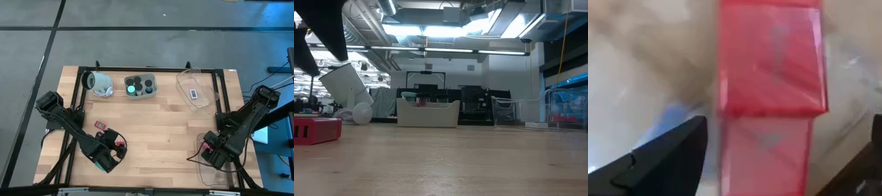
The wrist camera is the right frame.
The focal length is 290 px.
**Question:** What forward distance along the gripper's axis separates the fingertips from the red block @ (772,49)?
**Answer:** 3.0 centimeters

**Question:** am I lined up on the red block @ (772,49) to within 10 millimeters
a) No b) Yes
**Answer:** a)

